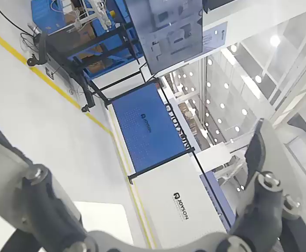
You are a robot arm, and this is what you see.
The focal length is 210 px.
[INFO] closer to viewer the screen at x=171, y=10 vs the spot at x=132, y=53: screen at x=171, y=10
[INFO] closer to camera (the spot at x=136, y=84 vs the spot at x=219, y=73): spot at x=136, y=84
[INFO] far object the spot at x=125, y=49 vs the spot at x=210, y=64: spot at x=210, y=64
